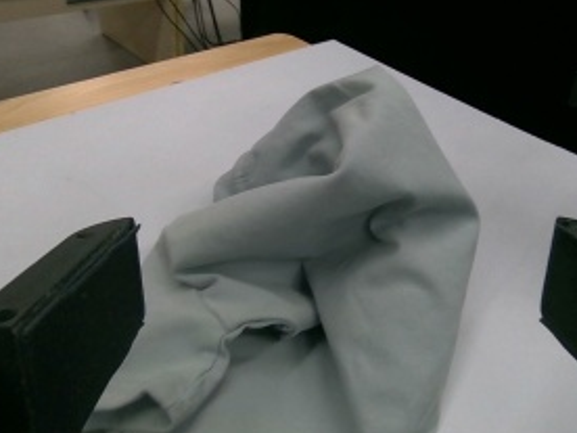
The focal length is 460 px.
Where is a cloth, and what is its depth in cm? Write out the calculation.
Location: (322, 275)
Endpoints: (150, 248), (458, 317)
Apparent span = √((458 - 150)² + (317 - 248)²) = 316 px
Physical span ≈ 18.3 cm
Distance = focal length · physical span / apparent span = 460 · 18.3 / 316 = 26.6 cm
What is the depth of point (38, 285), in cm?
6.7
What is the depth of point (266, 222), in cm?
23.7
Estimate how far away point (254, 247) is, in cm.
24.5
